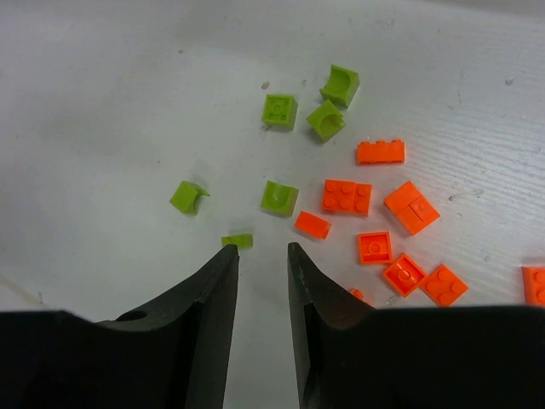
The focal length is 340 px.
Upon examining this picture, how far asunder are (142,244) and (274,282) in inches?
3.80

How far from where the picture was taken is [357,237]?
182 millimetres

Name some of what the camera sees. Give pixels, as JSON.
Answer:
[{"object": "tiny green brick", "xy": [239, 240]}]

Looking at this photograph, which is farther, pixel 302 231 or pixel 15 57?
pixel 15 57

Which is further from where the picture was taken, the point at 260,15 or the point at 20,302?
the point at 20,302

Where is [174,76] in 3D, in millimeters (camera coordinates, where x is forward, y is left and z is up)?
(229, 68, 89)

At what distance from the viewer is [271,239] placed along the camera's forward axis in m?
0.198

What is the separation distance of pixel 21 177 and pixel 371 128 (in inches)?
10.74

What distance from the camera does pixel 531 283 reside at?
5.94 inches

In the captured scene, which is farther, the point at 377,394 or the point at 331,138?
the point at 331,138

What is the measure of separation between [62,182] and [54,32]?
125 mm

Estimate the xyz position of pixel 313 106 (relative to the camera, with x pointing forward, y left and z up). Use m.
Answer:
(0.196, -0.023, 0.058)

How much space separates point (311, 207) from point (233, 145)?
63 mm

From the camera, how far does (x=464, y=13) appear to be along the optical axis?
0.173 meters

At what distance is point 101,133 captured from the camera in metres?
0.246

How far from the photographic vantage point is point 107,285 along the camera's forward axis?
23.4cm

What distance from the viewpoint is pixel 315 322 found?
67 mm

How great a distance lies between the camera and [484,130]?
0.166 meters
